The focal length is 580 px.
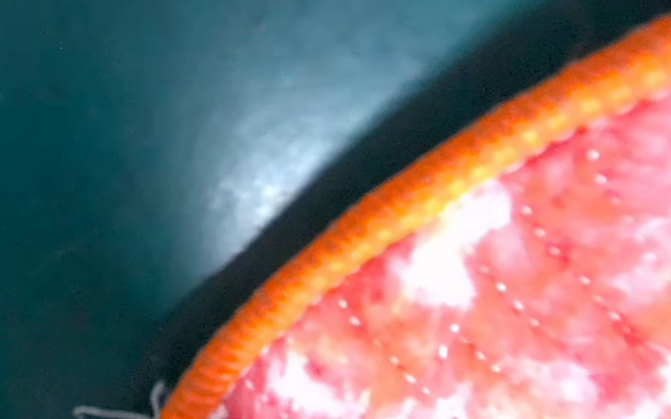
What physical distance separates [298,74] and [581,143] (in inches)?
1.46

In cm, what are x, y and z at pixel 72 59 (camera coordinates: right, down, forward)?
(-2.9, -1.6, 5.9)

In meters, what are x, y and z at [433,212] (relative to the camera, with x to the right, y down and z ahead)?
(0.011, 0.000, 0.084)

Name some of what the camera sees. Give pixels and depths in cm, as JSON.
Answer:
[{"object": "mottled insole", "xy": [567, 274], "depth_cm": 9.6}]

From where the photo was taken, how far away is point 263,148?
0.244 ft

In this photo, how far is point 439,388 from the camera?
3.85 inches

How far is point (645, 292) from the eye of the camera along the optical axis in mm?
100

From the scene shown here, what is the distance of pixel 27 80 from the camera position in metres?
0.058

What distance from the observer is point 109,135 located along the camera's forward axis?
2.55 inches

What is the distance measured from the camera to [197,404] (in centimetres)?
8.4

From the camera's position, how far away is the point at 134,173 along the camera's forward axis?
2.69 inches

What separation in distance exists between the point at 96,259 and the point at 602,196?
0.066m

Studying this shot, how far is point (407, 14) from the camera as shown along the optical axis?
0.074m

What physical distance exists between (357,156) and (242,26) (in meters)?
0.023

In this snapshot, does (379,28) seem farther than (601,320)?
No

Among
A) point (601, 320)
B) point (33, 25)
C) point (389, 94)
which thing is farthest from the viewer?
point (601, 320)

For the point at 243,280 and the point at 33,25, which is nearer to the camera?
the point at 33,25
